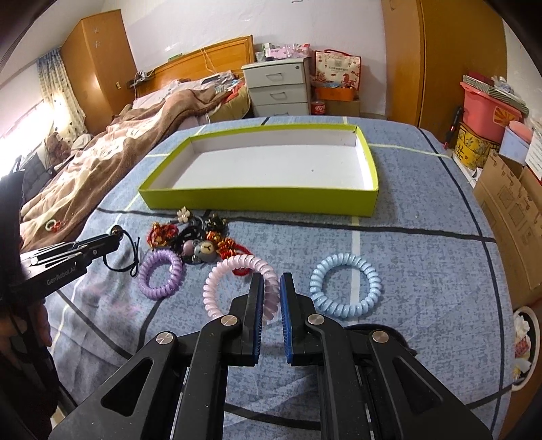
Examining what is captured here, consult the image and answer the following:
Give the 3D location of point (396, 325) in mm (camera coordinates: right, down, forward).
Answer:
(89, 69, 115)

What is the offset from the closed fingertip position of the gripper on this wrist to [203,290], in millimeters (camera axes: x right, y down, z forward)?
(-56, 16, 32)

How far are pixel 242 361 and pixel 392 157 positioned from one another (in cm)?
29.4

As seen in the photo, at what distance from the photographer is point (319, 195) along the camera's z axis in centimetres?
17.6

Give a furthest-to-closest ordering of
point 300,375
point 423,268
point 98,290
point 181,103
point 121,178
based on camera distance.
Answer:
point 181,103
point 121,178
point 98,290
point 423,268
point 300,375

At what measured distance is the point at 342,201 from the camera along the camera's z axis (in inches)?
6.92

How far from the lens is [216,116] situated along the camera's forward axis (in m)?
0.974

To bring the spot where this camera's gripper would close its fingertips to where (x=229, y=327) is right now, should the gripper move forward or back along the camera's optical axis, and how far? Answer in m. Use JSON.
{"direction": "back", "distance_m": 0.060}

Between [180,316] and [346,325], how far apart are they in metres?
0.126

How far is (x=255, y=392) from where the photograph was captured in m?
0.103

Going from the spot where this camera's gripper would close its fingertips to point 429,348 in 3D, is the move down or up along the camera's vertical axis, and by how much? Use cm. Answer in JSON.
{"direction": "down", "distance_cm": 4.9}

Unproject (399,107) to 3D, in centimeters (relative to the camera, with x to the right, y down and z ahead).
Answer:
(81.0, -75.3, 95.5)

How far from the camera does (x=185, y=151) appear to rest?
1.035 feet

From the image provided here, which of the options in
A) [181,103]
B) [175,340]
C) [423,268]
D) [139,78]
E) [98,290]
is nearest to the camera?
[175,340]

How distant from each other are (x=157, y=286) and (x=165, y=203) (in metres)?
0.107

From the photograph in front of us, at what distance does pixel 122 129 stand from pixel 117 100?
1.115 meters

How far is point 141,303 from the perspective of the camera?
6.19 inches

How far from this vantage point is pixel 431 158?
23.2 centimetres

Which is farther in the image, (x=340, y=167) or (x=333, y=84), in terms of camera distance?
(x=333, y=84)

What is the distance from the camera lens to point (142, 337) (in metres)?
0.131

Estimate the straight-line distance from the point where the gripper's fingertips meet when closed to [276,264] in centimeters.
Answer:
4.0

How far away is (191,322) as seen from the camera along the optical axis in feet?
0.465

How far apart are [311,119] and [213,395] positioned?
0.410m

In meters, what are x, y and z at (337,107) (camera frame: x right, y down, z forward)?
(0.502, -0.889, 1.308)

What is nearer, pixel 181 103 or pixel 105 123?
pixel 181 103

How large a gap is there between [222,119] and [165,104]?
34.7 cm
